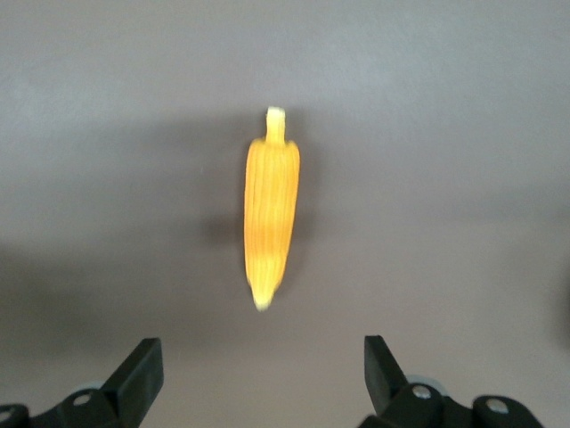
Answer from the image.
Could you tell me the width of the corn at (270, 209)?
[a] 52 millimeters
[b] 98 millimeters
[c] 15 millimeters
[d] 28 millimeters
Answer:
a
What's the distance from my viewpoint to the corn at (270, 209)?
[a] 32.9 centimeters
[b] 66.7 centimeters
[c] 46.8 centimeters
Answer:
a
